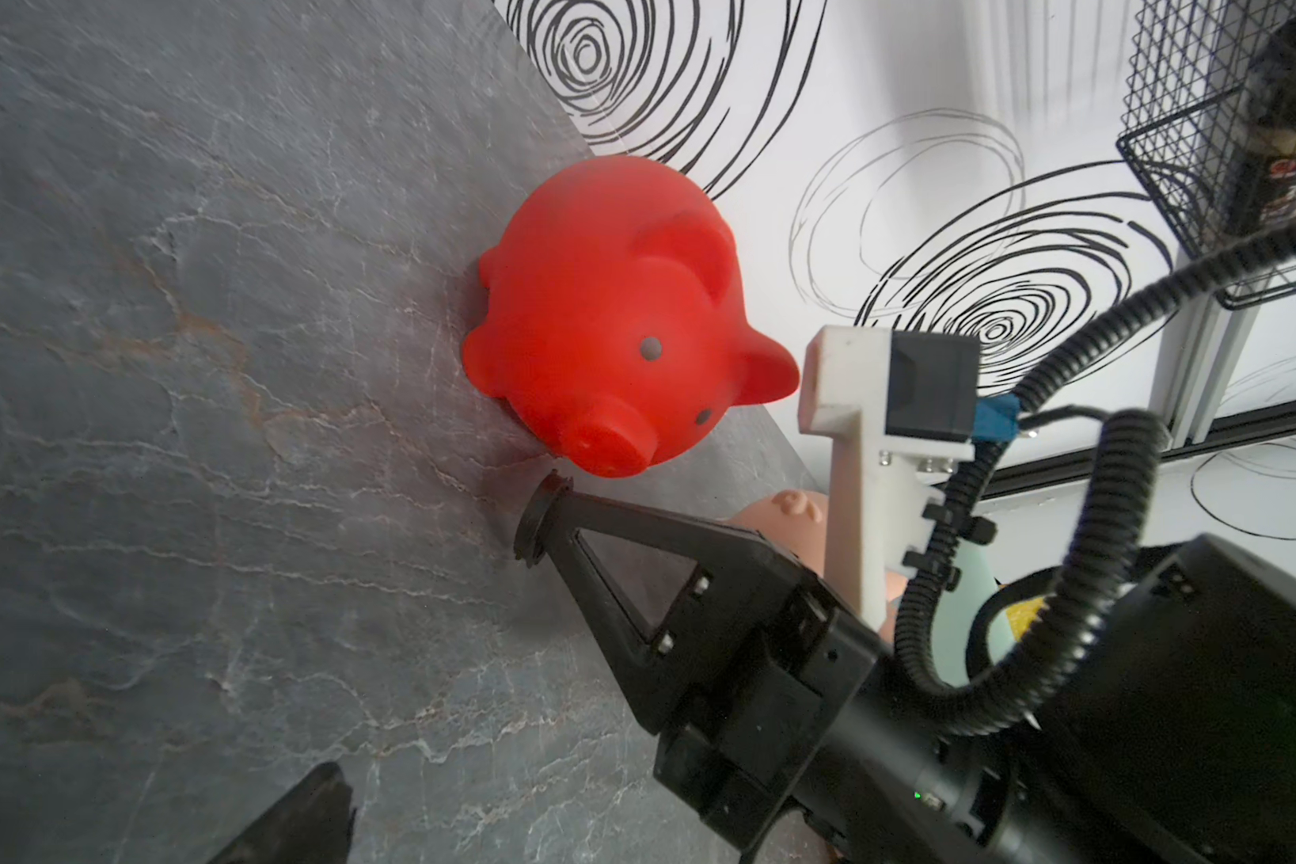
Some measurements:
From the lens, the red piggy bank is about 16.9 cm away.
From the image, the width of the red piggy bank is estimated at 10.8 cm.
